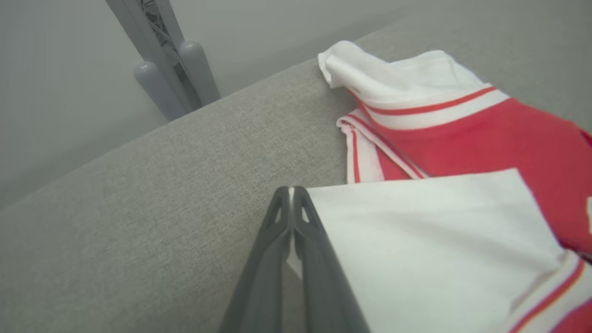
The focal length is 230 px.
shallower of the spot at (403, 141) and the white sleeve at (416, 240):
white sleeve at (416, 240)
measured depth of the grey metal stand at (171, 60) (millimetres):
363
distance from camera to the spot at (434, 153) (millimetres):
135
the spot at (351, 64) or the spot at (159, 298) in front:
spot at (159, 298)
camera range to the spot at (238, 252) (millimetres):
118
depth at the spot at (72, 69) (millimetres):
280
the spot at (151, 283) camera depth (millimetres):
109
